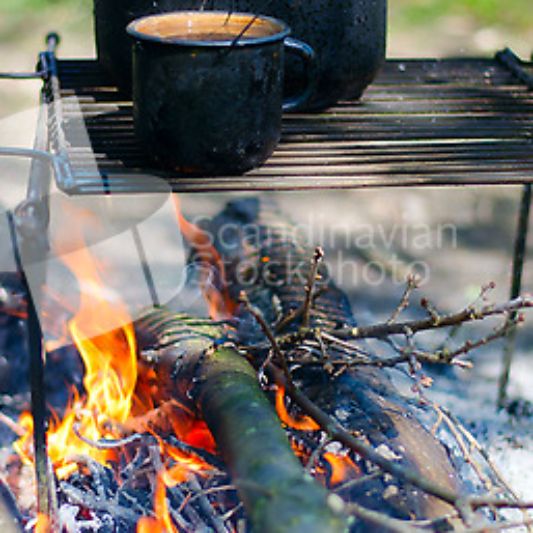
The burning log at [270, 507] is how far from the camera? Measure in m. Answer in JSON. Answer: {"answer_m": 0.805}
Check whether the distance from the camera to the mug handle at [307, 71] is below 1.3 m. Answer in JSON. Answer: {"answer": true}
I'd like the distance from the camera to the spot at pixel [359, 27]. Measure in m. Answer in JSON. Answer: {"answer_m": 0.981}
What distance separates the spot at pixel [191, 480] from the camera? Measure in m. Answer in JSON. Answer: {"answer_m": 0.956}
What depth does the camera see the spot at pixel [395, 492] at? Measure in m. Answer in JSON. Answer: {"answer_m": 0.907}
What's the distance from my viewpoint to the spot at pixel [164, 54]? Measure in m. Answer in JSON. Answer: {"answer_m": 0.853}
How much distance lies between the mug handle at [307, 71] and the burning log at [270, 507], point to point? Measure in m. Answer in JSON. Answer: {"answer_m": 0.286}
